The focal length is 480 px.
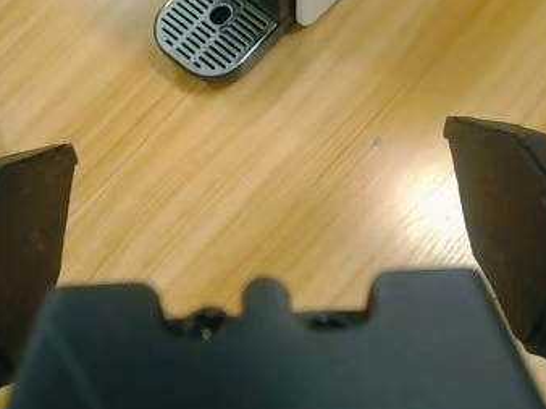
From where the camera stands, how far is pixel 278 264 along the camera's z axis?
0.353 metres

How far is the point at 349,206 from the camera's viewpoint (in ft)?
1.180

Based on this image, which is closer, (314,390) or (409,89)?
(314,390)

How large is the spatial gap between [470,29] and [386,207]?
0.542 feet

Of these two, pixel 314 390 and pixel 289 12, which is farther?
pixel 289 12

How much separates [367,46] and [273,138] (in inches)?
4.32

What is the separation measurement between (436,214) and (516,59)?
0.144m

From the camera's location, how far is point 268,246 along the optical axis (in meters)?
0.356

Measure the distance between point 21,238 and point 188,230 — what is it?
0.267 metres

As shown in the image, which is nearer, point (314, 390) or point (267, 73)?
point (314, 390)

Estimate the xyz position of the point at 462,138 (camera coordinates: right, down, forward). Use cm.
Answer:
(4.6, -1.6, 11.5)

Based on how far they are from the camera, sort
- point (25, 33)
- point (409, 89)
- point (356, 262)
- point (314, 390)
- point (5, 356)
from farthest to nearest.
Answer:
point (25, 33) > point (409, 89) > point (356, 262) > point (5, 356) > point (314, 390)

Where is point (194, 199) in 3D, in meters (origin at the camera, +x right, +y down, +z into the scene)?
(-0.060, -0.004, 0.366)

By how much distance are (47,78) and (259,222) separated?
0.714ft

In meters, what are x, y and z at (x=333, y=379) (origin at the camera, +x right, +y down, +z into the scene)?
(0.006, 0.017, 0.049)

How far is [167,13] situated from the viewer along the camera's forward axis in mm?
374

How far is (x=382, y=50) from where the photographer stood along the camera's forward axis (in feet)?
1.267

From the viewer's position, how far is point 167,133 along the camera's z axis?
1.243ft

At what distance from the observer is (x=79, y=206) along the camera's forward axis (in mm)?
369

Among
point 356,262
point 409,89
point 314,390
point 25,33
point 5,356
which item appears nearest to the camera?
point 314,390

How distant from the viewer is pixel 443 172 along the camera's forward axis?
1.187ft

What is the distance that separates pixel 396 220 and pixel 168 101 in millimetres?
203

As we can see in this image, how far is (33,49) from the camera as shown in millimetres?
401
